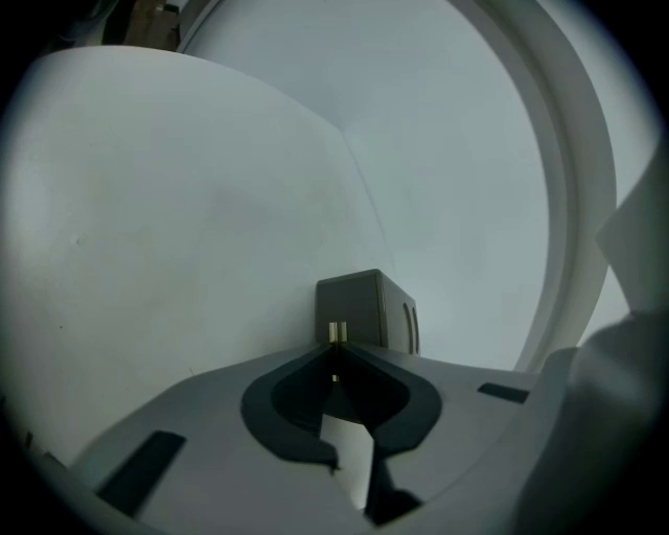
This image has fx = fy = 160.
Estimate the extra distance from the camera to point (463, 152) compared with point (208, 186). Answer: 200 millimetres
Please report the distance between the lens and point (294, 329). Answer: 129 millimetres
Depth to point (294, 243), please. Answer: 150 millimetres
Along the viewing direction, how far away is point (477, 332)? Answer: 495 millimetres
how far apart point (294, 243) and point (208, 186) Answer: 87 millimetres
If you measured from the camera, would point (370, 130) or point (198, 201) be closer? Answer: point (198, 201)
